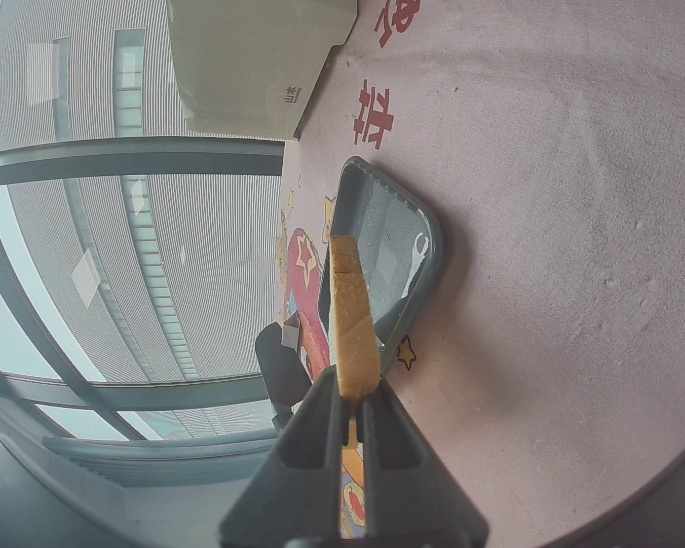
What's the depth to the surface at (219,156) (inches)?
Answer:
25.0
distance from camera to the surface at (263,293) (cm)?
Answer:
118.4
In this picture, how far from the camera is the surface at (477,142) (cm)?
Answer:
8.3
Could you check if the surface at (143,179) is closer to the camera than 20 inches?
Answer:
nope
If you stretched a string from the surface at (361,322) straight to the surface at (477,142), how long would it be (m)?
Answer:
0.080
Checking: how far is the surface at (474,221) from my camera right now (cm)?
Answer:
9.1
